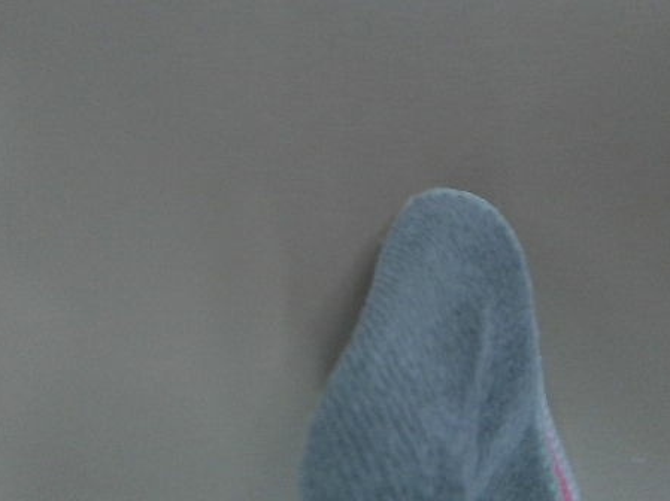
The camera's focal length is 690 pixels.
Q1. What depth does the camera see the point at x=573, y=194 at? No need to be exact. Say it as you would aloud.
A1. one hundred ninety-seven millimetres

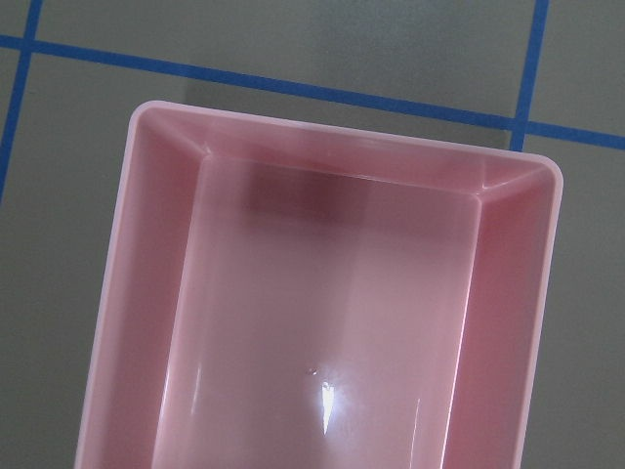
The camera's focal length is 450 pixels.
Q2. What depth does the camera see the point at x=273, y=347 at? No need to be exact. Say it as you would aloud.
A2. three hundred fifty-two millimetres

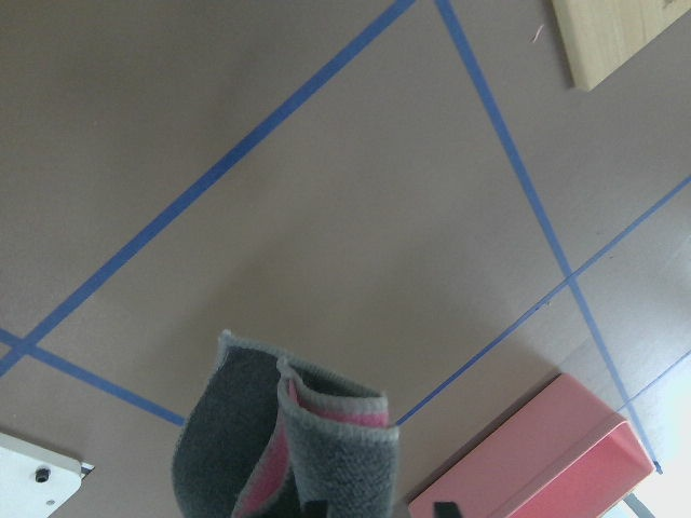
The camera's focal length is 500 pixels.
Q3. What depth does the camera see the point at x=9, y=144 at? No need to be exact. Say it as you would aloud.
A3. three hundred millimetres

